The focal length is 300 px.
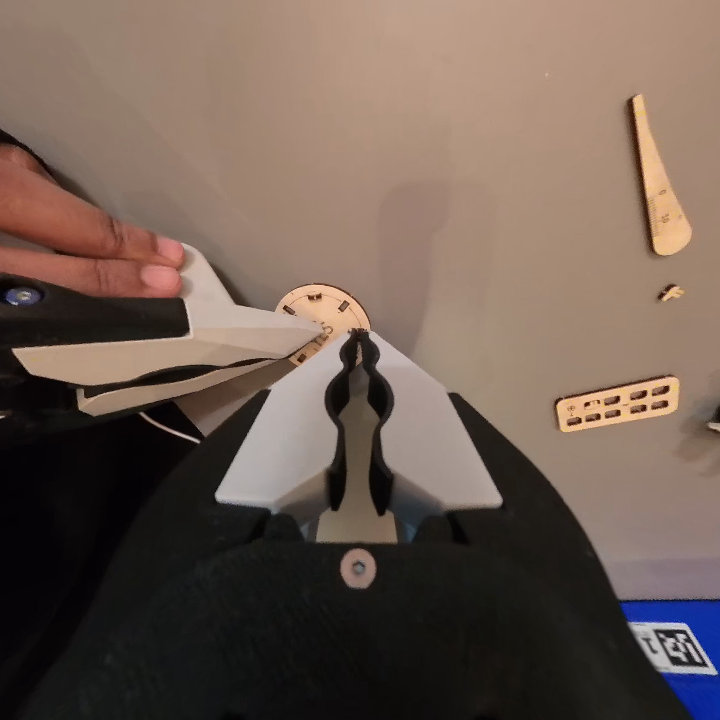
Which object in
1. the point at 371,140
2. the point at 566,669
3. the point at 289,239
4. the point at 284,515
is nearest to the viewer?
the point at 566,669

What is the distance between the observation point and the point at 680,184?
0.363 ft

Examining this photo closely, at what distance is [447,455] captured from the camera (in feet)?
0.243

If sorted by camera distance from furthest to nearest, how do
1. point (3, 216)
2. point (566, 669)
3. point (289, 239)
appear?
point (289, 239), point (3, 216), point (566, 669)

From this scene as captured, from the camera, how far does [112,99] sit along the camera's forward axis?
4.67 inches

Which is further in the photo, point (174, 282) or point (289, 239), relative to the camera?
point (289, 239)

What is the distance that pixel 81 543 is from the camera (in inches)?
7.18

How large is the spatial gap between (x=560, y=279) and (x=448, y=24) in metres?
0.101

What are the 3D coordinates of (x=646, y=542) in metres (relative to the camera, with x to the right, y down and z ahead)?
(0.210, 0.134, 0.221)

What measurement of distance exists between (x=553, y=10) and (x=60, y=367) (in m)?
0.183

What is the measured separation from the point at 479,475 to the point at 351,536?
0.783ft

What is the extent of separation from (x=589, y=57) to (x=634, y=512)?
0.255 m

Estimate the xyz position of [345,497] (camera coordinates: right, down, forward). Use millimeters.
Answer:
(-11, 109, 239)

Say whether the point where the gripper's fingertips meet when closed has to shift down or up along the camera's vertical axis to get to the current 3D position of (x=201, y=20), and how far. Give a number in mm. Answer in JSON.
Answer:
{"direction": "up", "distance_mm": 102}

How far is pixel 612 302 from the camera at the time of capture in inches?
5.35

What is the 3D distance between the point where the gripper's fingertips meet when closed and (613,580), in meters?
0.307

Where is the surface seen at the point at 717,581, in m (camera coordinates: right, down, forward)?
(0.278, 0.172, 0.235)

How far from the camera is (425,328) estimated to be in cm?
15.4

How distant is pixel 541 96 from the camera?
10.3cm

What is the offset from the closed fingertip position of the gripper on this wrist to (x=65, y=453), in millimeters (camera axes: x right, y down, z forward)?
(-168, 68, 20)

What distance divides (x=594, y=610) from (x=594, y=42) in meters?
0.152

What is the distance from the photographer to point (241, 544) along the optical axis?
0.185 ft

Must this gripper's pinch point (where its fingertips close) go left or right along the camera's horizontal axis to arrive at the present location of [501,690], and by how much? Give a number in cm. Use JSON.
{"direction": "right", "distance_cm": 1.8}

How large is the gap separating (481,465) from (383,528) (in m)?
0.219

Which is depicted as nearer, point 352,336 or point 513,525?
point 513,525

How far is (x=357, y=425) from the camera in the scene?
0.196 m
